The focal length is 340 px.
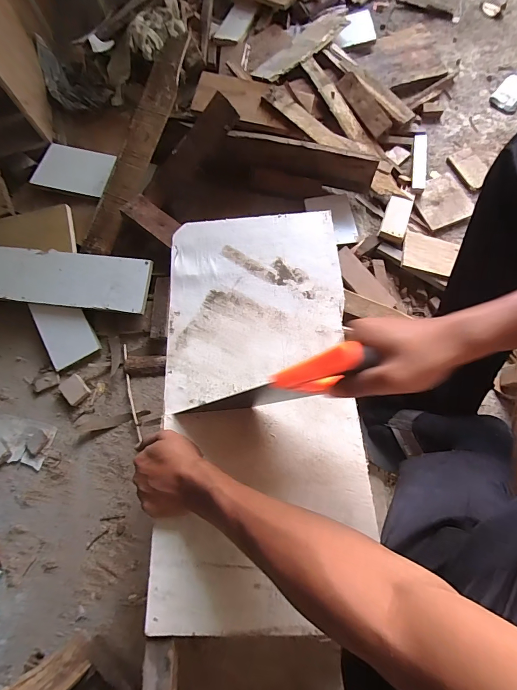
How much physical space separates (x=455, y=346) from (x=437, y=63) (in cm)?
106.8

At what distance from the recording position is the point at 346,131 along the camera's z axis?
87.5 cm

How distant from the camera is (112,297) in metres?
0.734

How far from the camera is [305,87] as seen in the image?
87.8 cm

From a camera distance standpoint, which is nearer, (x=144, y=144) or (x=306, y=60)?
(x=144, y=144)

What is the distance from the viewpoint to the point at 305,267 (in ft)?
1.748

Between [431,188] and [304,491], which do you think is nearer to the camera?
[304,491]

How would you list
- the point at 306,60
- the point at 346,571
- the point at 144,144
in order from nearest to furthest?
1. the point at 346,571
2. the point at 144,144
3. the point at 306,60

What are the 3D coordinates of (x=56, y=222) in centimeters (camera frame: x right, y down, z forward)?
(-47.8, -28.8, 81.3)

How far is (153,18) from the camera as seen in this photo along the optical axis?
876 mm

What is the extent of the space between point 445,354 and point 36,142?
1083mm

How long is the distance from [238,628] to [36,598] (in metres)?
0.462

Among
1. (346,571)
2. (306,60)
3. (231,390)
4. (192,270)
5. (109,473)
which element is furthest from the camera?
(306,60)

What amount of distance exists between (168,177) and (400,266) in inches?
22.37

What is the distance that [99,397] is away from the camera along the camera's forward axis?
71.6cm

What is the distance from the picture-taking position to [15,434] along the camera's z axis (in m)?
0.699

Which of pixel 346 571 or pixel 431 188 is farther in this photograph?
pixel 431 188

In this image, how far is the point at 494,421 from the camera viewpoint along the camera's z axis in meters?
0.595

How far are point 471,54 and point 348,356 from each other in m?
1.198

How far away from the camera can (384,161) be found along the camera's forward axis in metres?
0.825

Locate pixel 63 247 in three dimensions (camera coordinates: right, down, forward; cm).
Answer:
(-45.4, -22.6, 80.0)

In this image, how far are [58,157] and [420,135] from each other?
0.926 metres

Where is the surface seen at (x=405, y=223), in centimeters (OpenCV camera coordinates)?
(33.3, -27.4, 78.0)
